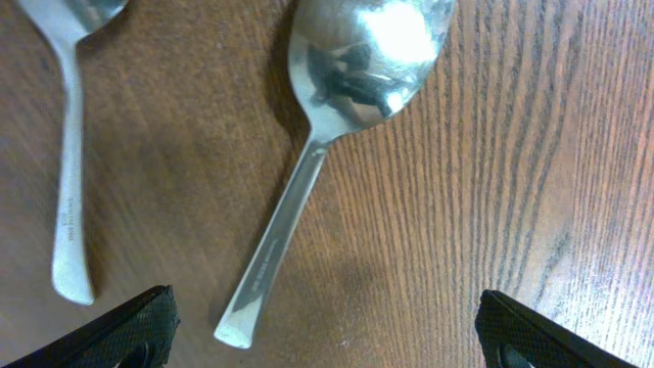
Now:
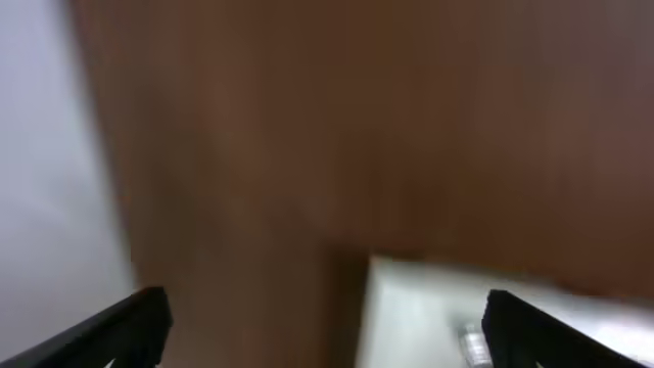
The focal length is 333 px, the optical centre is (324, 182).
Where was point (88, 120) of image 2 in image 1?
out of view
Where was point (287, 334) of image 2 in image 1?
out of view
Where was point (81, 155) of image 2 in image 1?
out of view
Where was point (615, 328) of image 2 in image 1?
out of view
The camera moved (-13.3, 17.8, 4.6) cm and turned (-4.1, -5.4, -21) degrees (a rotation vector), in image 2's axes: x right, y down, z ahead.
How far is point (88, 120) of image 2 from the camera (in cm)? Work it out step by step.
Match in image 1: out of view, so can't triangulate
Depth by eye: about 25.9 cm
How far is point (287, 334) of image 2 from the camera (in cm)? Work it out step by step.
Match in image 1: out of view, so can't triangulate
Depth by eye: about 29.7 cm
